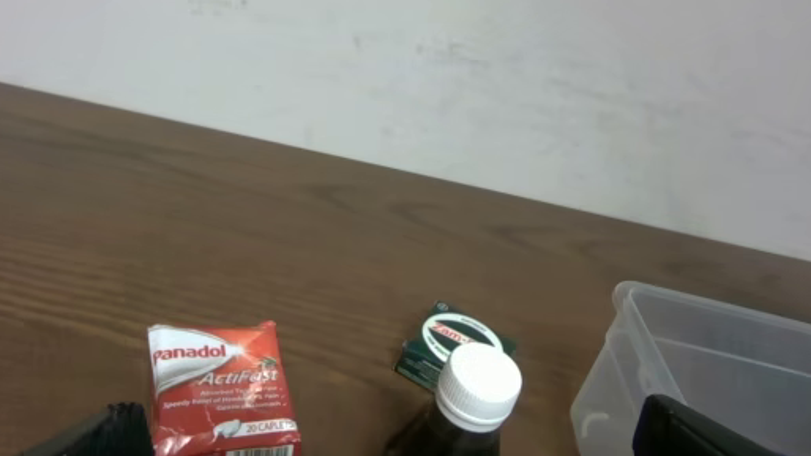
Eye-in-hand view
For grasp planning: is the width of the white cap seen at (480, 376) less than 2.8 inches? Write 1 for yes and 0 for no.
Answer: 1
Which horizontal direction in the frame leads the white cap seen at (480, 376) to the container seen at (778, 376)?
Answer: Right
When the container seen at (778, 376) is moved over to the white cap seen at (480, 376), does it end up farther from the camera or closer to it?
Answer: Closer
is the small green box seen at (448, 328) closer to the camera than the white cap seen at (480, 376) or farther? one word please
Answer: Farther
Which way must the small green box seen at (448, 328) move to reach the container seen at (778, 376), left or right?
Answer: Right
